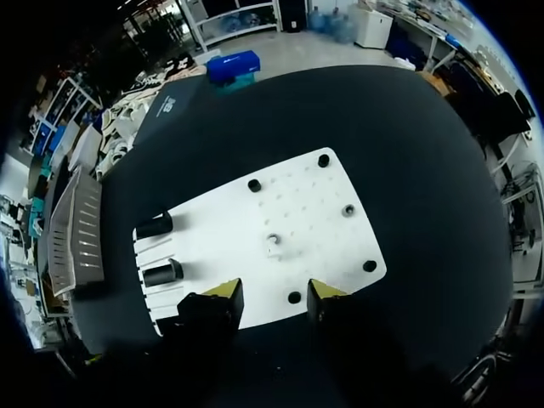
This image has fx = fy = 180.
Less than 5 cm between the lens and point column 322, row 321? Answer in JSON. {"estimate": false}
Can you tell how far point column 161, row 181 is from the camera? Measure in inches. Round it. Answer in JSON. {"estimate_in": 9}
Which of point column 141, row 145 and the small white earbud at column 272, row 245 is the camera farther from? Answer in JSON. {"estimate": "point column 141, row 145"}
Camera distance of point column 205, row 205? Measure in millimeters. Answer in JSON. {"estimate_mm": 197}
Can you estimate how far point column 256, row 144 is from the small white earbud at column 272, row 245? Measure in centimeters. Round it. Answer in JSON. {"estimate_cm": 13}
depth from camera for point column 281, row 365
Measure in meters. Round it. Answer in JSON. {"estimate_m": 0.15}
